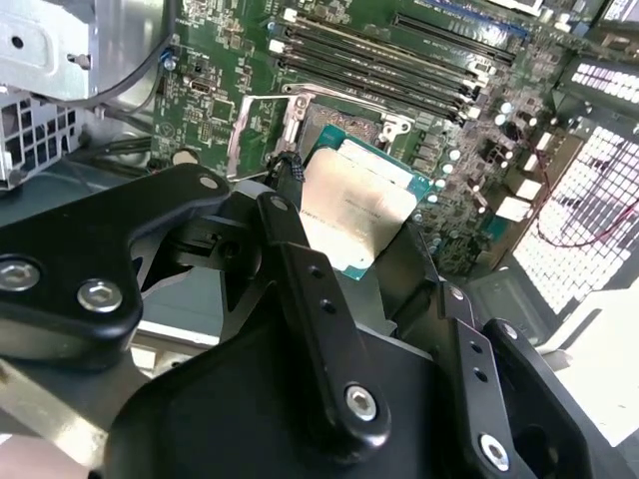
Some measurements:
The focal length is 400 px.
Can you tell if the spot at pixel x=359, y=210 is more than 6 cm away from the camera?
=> Yes.
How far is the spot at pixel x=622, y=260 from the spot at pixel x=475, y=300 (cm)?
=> 11.3
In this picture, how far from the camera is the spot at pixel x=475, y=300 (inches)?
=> 12.3
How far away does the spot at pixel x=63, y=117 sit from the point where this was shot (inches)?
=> 11.8
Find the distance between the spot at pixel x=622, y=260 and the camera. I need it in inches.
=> 8.5
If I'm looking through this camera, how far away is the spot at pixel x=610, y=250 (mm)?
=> 227
